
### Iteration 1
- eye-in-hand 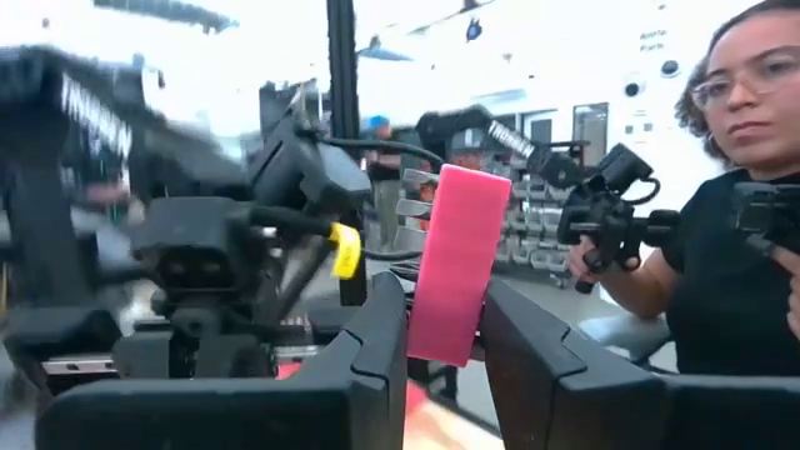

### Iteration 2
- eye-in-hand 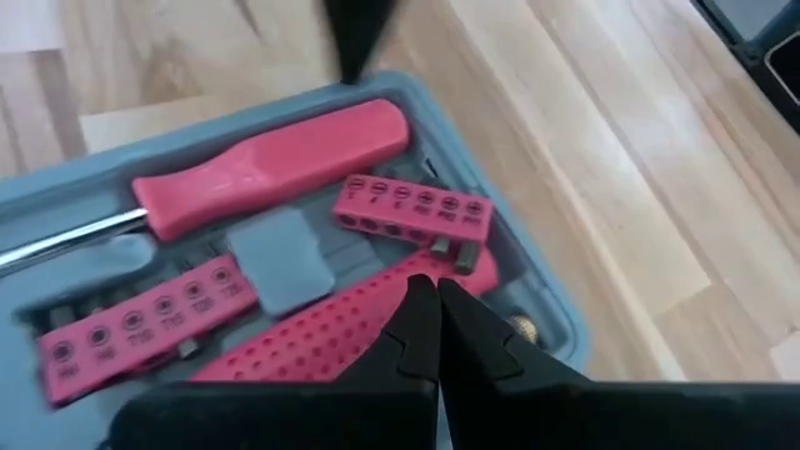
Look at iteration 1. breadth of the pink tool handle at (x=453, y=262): 1.7 centimetres
